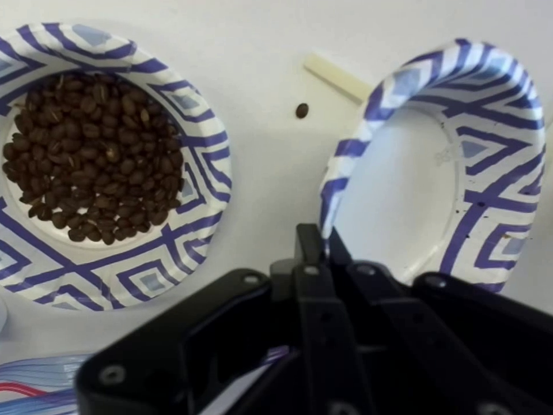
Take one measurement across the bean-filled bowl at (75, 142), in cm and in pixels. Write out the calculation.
Actual size ≈ 14.5 cm
Edges: (28, 298), (122, 38)
Size in the image = √((122 - 28)² + (298 - 38)²) = 276 px
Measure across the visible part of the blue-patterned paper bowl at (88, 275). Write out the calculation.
Actual size ≈ 14.4 cm
Edges: (29, 298), (121, 39)
Size in the image = √((121 - 29)² + (298 - 39)²) = 275 px
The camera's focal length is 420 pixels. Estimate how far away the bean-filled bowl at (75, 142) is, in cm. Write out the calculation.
Distance from the camera = focal length · actual size / size in the image = 420 · 14.5 / 276 = 22.1 cm
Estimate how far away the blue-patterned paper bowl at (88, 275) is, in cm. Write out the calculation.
Distance from the camera = focal length · actual size / size in the image = 420 · 14.4 / 275 = 22.0 cm
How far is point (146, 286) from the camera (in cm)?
23.7
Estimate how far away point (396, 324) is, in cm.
9.5
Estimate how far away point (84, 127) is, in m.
0.223
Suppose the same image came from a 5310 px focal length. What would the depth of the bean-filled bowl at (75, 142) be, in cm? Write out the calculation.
Distance from the camera = focal length · actual size / size in the image = 5310 · 14.5 / 276 = 279.0 cm
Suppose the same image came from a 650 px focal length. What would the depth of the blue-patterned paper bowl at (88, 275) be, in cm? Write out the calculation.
Distance from the camera = focal length · actual size / size in the image = 650 · 14.4 / 275 = 34.0 cm
